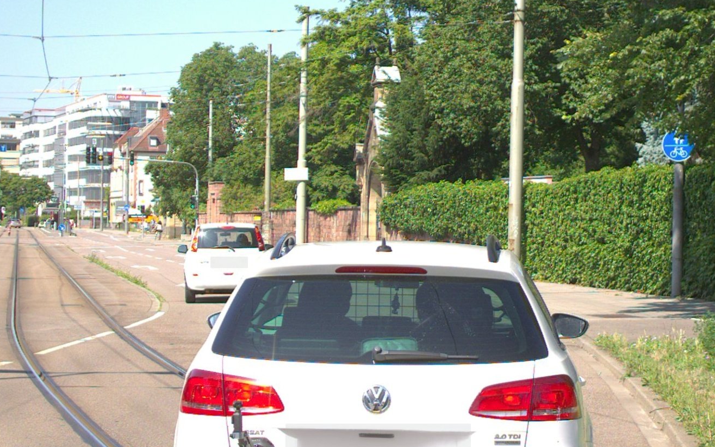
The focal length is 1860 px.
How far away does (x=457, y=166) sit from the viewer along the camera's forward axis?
5964 cm

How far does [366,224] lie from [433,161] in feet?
32.7

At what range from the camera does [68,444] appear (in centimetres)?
1317

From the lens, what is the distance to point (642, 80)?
24.4m

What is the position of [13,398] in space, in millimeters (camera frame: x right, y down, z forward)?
(-3032, 1537, 16433)

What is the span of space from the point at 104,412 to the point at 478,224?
35.8 metres

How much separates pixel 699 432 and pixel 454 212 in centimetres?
3969

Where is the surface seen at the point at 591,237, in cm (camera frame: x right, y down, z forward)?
(525, 31, 4170)

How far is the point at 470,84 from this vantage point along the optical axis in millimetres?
56084

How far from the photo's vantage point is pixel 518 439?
671cm

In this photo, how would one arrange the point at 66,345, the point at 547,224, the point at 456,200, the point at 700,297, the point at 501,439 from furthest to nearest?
the point at 456,200 → the point at 547,224 → the point at 700,297 → the point at 66,345 → the point at 501,439

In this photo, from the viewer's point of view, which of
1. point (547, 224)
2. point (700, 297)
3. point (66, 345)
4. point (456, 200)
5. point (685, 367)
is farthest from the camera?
point (456, 200)

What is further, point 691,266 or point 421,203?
point 421,203

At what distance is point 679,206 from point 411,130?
79.4 ft

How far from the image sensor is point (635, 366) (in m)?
20.0

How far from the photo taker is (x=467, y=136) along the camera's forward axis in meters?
57.9

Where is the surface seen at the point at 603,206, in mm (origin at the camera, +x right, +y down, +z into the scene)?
(5191, -363, 39260)

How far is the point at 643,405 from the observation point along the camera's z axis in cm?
1669

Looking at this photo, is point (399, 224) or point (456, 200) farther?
point (399, 224)

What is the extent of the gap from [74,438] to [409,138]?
48.8 m

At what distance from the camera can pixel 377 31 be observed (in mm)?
64697

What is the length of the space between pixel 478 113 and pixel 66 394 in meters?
39.7

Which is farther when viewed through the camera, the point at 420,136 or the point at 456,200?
the point at 420,136
